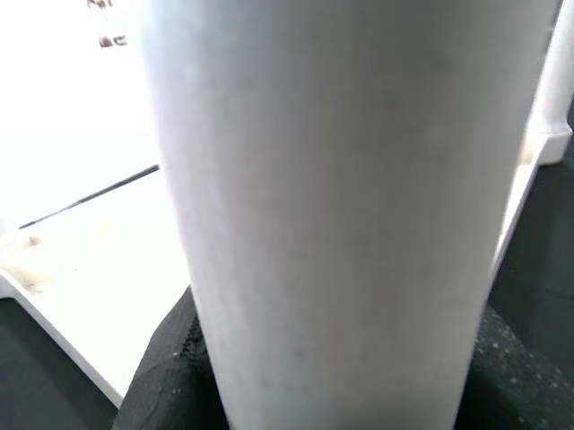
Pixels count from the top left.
camera range to the spot at pixel 335,279: 1.9 in
the spot at pixel 83,284 camera range: 11.2 in
estimated depth of the spot at pixel 405,160: 1.6 in
